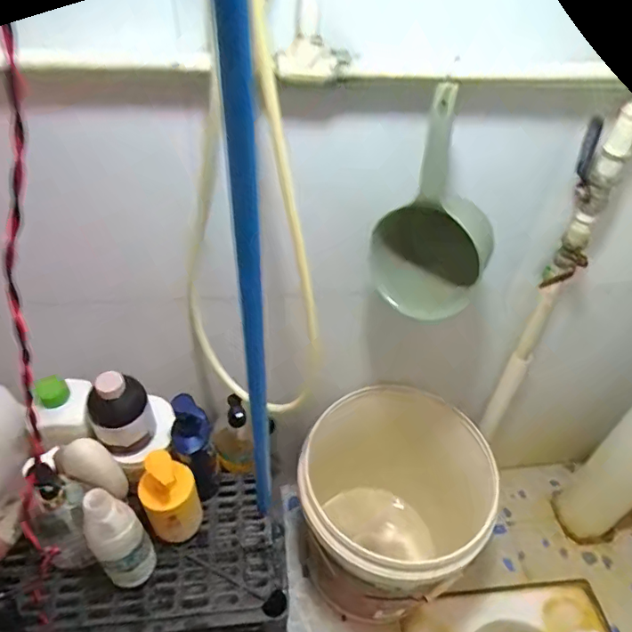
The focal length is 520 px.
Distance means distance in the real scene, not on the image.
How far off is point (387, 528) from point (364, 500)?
7.2 centimetres

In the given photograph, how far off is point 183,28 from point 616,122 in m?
0.48

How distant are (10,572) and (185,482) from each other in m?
0.29

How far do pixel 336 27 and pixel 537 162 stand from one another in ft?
0.95

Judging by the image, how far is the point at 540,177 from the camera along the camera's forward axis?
2.130 feet

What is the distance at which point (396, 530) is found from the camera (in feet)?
3.48

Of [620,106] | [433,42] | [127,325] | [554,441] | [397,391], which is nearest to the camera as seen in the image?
[620,106]

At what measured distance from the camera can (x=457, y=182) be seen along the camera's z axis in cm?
63.2

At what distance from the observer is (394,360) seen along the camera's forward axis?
872mm

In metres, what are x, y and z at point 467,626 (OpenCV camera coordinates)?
(0.293, 0.599, 1.007)

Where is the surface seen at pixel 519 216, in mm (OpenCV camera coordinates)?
(268, -131, 686)

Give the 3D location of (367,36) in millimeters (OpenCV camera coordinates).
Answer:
(57, -310, 580)

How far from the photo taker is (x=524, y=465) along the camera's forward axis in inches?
46.46

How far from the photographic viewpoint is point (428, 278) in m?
0.63

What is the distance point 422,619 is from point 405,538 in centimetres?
15.4

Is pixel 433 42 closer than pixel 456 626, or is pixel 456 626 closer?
pixel 433 42

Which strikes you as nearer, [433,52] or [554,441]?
[433,52]

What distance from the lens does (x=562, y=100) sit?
0.58 metres

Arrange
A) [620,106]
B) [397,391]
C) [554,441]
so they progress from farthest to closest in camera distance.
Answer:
[554,441] > [397,391] > [620,106]

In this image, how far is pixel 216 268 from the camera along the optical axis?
0.77 m

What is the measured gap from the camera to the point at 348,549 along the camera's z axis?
736 millimetres

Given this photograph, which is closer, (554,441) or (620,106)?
(620,106)

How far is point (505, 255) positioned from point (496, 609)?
71.3cm
